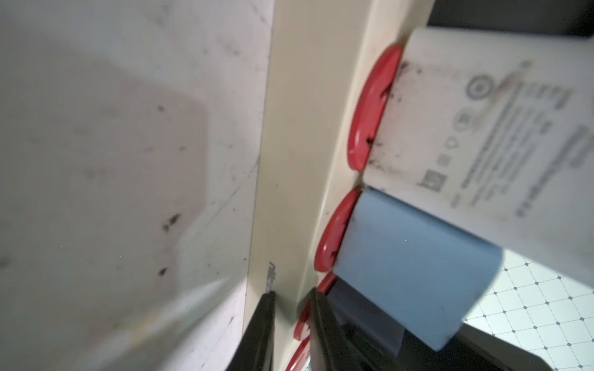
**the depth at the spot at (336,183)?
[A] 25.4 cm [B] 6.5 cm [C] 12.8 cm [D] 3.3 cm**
[B]

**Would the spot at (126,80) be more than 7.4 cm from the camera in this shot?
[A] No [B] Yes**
[A]

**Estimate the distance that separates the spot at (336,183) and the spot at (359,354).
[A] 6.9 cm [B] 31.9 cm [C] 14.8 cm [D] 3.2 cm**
[A]

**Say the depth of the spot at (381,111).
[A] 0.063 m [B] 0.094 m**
[A]

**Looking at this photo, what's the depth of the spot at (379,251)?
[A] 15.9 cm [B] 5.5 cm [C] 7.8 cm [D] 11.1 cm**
[C]

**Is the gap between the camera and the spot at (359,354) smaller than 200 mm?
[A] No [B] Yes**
[B]

